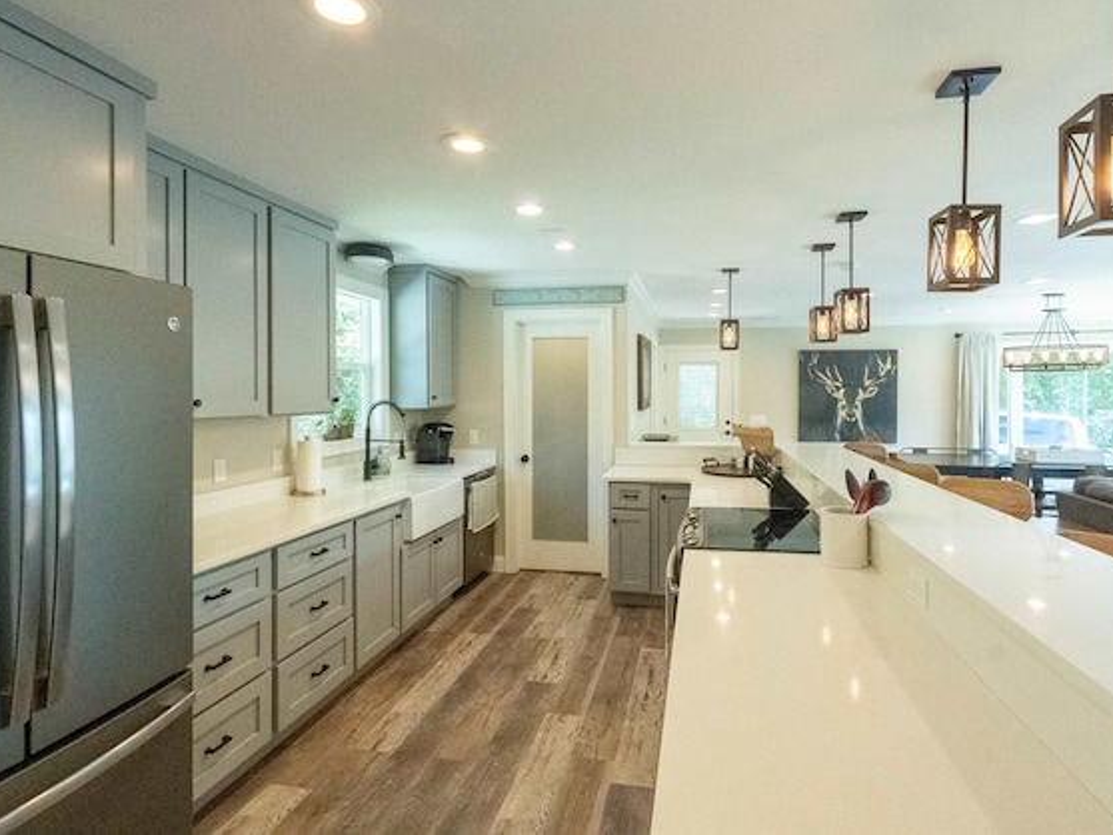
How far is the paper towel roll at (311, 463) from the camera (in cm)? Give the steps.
Edge pixels: (307, 437), (309, 496)
Actual size ≈ 31.6 cm
Size in the image = sqrt((309 - 307)^2 + (496 - 437)^2) = 59 px
Focal length ≈ 610 px
Distance = focal length * actual size / size in the image = 610 * 31.6 / 59 = 326.7 cm
